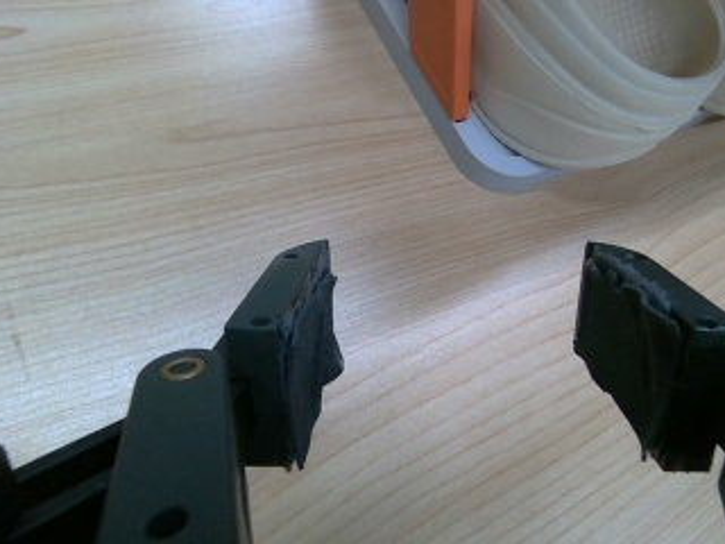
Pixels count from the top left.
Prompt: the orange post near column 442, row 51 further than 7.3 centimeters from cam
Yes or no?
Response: yes

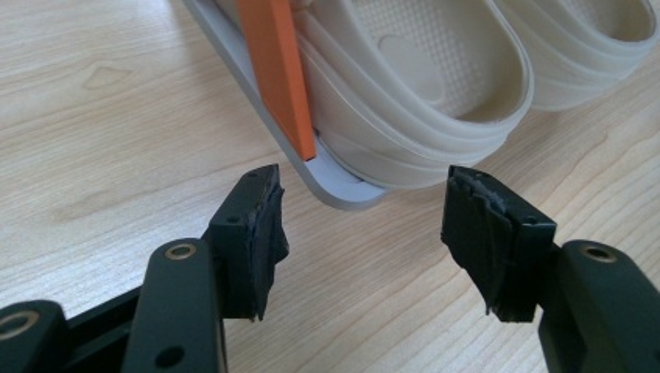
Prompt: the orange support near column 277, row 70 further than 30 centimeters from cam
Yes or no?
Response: no

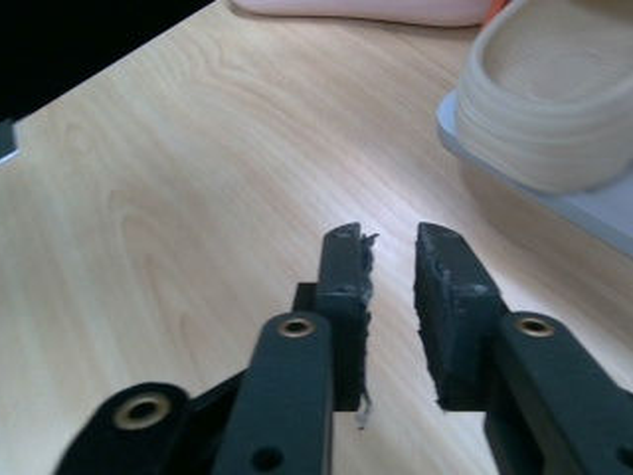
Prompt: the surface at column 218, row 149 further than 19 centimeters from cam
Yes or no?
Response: yes

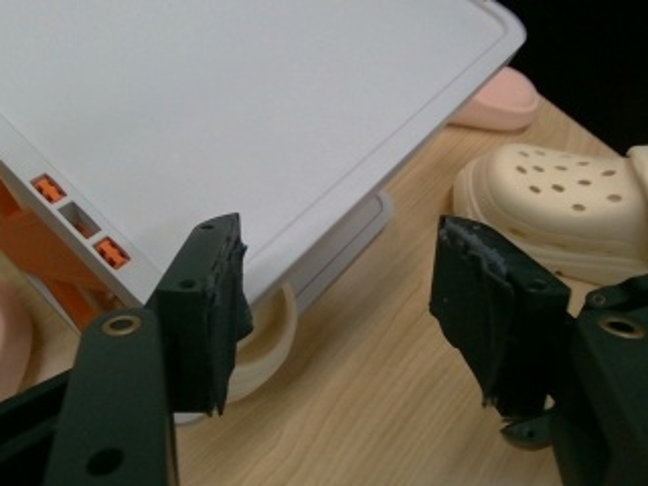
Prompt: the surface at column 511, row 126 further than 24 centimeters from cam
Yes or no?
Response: yes

